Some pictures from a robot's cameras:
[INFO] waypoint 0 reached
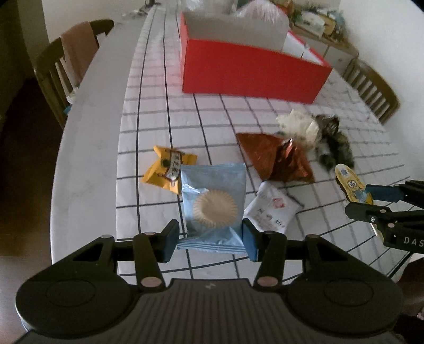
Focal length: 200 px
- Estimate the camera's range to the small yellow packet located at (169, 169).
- 21.6 cm
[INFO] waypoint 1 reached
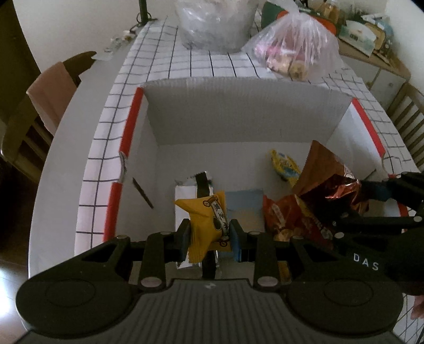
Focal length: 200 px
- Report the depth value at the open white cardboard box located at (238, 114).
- 24.0 cm
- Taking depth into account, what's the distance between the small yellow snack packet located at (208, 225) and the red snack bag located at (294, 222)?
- 10.7 cm
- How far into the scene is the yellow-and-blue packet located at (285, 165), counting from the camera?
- 24.5 cm
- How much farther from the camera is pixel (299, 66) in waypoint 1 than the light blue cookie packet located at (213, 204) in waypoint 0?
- 20.9 cm
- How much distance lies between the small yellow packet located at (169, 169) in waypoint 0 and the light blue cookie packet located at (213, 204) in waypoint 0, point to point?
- 8.8 cm
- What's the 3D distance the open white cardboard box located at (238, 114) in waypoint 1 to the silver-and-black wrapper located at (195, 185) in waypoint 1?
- 10.5 cm
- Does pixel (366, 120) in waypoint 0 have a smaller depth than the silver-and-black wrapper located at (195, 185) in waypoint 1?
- no
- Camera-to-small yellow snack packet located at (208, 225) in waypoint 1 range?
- 13.9 cm
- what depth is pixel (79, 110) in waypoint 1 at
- 33.6 cm
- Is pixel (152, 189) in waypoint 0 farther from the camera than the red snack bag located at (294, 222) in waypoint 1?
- yes
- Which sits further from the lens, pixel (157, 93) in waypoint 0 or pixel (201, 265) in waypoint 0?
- pixel (157, 93) in waypoint 0
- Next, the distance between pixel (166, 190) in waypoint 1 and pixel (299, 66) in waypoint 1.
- 37.7 cm
